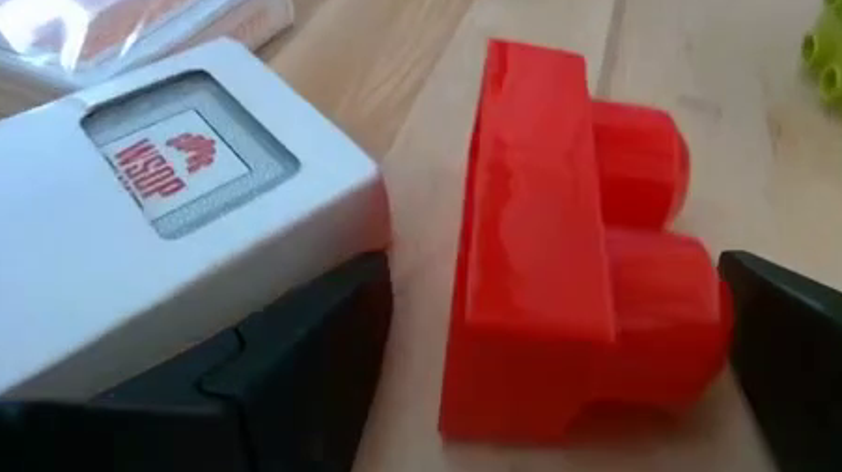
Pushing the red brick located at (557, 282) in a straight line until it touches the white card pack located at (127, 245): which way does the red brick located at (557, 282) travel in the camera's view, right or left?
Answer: Left
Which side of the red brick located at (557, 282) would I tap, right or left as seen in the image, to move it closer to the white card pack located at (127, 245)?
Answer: Right
